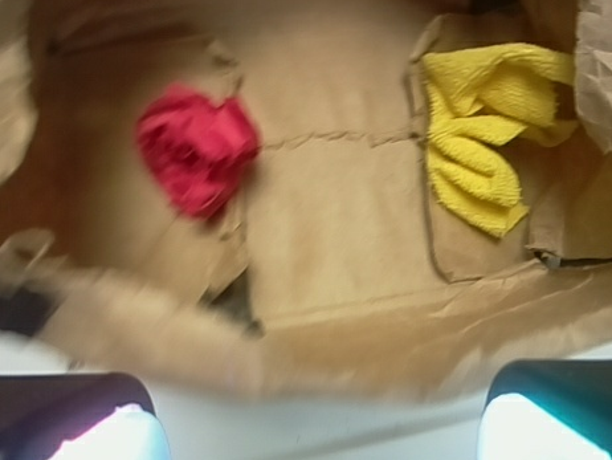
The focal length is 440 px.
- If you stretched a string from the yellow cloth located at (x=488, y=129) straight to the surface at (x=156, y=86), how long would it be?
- The vector from the yellow cloth located at (x=488, y=129) to the surface at (x=156, y=86) has a length of 17.1 cm.
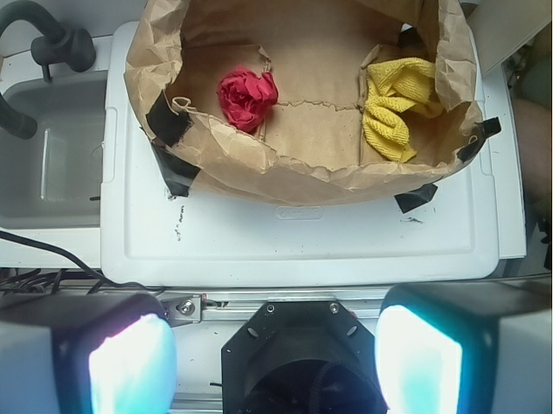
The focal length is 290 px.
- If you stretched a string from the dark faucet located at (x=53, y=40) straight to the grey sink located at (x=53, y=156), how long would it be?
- The vector from the dark faucet located at (x=53, y=40) to the grey sink located at (x=53, y=156) has a length of 12.4 cm.
